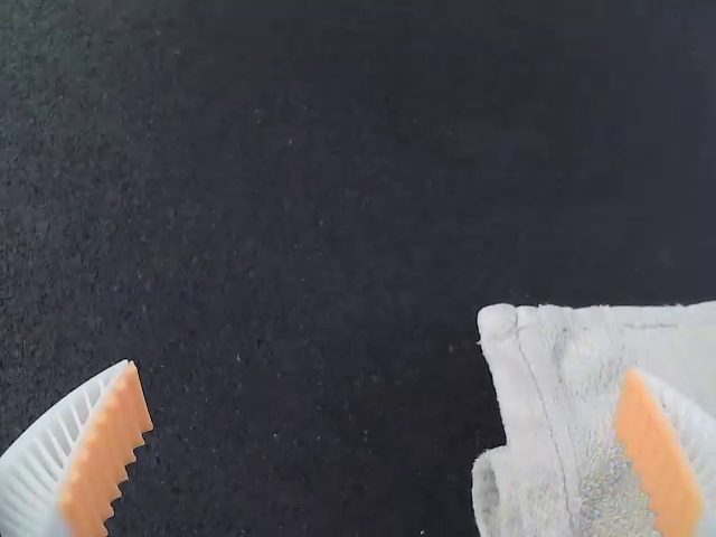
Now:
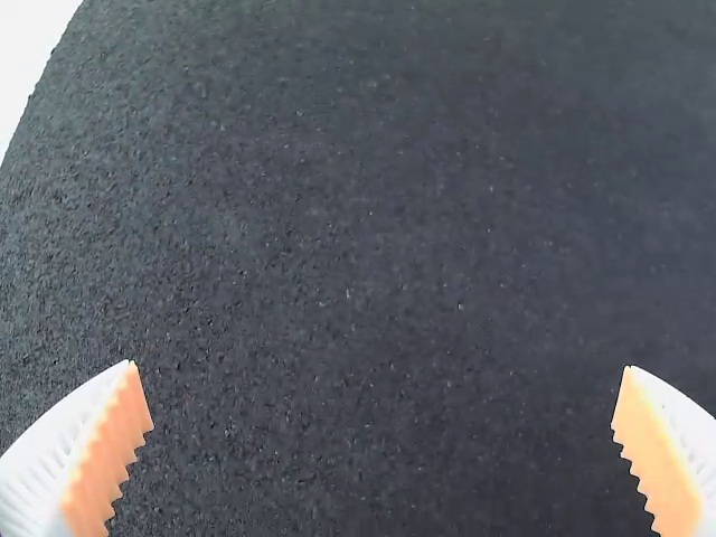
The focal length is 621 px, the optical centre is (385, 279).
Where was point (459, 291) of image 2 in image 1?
[248, 257]
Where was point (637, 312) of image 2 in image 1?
[457, 258]
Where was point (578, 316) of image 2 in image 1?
[384, 269]
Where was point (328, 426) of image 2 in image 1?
hidden
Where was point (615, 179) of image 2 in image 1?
[437, 113]
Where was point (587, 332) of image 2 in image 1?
[395, 286]
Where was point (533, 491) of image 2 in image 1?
[336, 466]
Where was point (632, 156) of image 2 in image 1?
[461, 85]
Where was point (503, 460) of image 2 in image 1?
[300, 433]
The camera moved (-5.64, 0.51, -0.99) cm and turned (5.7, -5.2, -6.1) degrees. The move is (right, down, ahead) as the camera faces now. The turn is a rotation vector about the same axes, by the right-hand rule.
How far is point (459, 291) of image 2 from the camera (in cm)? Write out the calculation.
Same point in image 1: (248, 257)
Lens distortion: small
Without the rotation = (248, 257) rotated by (-5.7, 5.2, 6.1) degrees = (306, 307)
Shift in x = 306 - 459 = -153 px
Pixels from centre = 306 - 385 = -79 px
Depth = (focal length × move right - pixels from centre × move ahead) / shift = (621 × (-5.64) - (-79) × (-0.99)) / (-153) = (-3502.44 - 78.21) / (-153) = -3580.65 / (-153) = 23.4 cm
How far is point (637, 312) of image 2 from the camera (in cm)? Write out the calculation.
Same point in image 1: (457, 258)
Lens distortion: too large to triangulate
Estimated depth ≈ 23.6 cm
